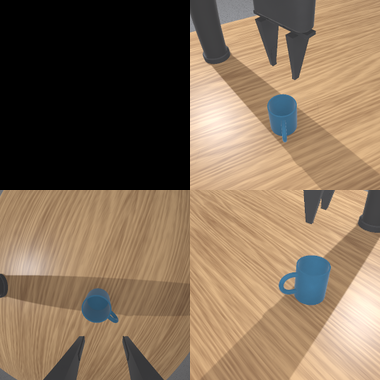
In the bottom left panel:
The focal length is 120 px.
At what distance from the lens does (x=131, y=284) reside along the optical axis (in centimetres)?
31.0

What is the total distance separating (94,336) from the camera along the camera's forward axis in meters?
0.344

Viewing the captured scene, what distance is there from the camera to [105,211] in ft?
0.929

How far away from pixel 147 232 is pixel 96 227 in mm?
145

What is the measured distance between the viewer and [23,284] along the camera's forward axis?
13.21 inches

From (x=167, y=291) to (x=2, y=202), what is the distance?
729 mm

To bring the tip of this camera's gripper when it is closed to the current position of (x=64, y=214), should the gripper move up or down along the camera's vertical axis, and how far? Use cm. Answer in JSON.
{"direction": "up", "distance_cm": 27.7}

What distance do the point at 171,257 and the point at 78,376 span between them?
22.67 inches

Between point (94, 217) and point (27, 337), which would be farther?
point (27, 337)

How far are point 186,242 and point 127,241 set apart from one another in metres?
0.209

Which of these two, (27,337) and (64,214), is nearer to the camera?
(64,214)

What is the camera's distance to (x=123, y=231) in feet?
0.948

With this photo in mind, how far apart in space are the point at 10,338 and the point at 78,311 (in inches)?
14.50

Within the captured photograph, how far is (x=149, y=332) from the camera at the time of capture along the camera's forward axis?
330 millimetres

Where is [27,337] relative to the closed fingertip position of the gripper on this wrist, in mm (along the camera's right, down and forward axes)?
(-278, 132, 230)

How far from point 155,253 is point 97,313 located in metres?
0.235

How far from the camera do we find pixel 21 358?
15.70 inches

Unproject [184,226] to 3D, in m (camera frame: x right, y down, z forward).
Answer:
(0.289, -0.195, 0.266)

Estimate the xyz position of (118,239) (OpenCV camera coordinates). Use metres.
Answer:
(0.063, -0.125, 0.294)

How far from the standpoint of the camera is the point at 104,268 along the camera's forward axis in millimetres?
309

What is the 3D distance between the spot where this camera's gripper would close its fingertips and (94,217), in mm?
302

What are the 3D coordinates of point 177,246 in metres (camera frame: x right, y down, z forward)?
(0.252, -0.122, 0.280)

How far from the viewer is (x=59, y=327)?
1.142 feet
